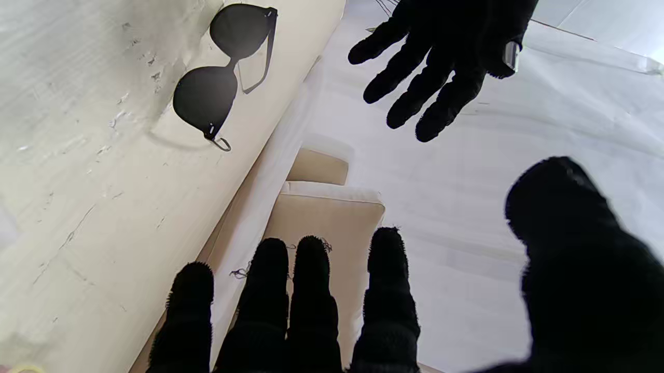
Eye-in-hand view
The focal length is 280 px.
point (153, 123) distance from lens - 0.237 meters.
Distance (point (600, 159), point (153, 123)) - 0.875 meters.
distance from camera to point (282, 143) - 0.618 meters.
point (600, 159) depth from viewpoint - 0.635 meters.
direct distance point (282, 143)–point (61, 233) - 0.456 meters.
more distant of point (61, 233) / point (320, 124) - Point (320, 124).
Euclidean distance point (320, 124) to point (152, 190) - 0.460 meters.
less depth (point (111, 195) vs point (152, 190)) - Point (111, 195).
